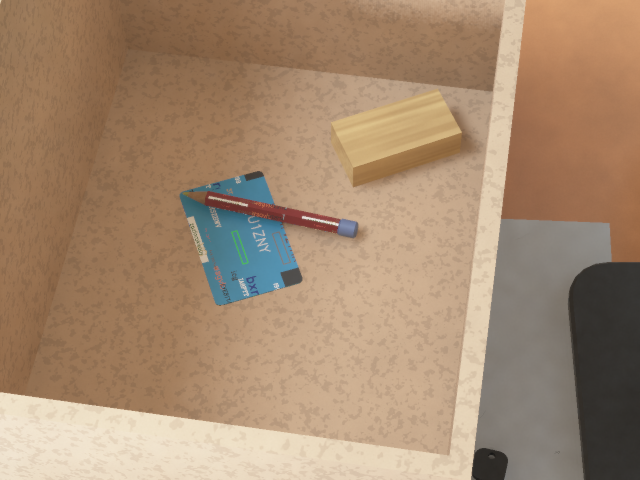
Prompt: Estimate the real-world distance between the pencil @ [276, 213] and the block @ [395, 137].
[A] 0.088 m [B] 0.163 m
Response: [A] 0.088 m

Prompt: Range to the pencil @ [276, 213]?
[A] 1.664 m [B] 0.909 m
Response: [B] 0.909 m

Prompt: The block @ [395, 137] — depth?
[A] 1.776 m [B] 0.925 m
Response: [B] 0.925 m

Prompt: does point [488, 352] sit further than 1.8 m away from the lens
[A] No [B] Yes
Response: [A] No

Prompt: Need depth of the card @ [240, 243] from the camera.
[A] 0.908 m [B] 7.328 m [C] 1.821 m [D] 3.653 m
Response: [A] 0.908 m

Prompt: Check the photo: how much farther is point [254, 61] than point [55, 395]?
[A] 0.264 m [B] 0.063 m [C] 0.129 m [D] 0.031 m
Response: [C] 0.129 m

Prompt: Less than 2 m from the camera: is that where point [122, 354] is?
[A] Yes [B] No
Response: [A] Yes

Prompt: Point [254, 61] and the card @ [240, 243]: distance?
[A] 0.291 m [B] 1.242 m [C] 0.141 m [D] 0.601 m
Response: [C] 0.141 m

